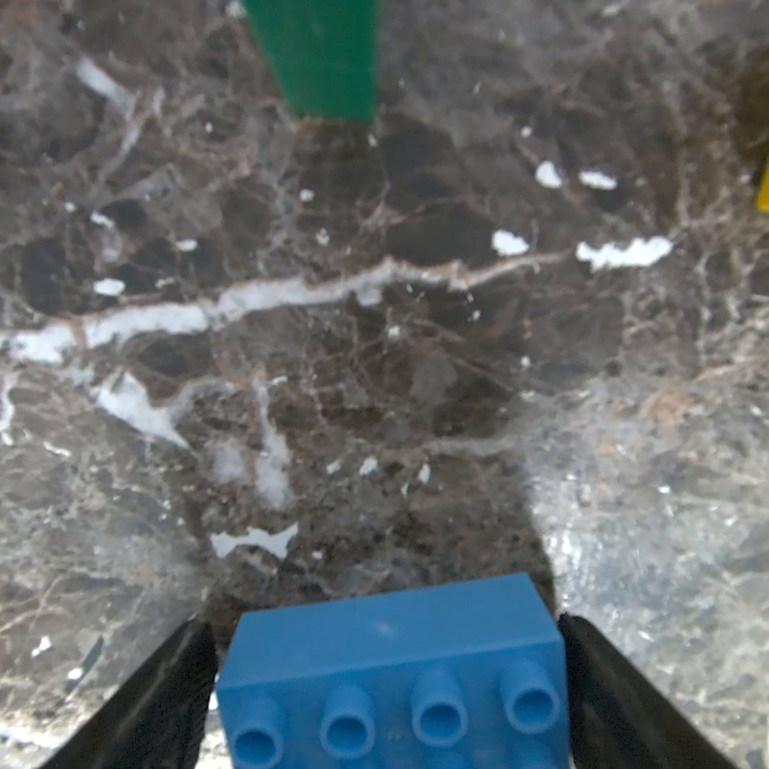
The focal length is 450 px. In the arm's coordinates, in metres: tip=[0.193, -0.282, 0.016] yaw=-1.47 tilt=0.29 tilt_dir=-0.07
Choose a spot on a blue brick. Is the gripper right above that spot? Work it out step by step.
Blue brick: at (392, 686)
Where the gripper would land: (377, 636)
Error right in the image: about 0.002 m
Error up in the image: about 0.004 m
Image right, in the arm's axes = (cos(yaw), sin(yaw)) = (cos(-1.47), sin(-1.47)) = (0.101, -0.995)
Image up, in the arm's axes = (-sin(yaw), cos(yaw)) = (0.995, 0.101)
Move = error right * image right + error up * image up = 0.002 * (0.101, -0.995) + 0.004 * (0.995, 0.101) = (0.004, -0.002) m
Target = tip + move = (0.193, -0.282) + (0.004, -0.002) = (0.197, -0.284) m
Length of the move = sqrt(0.004^2 + (-0.002)^2) = 0.004 m
Lined up (within 0.02 m)? 0.004 < 0.02, so yes
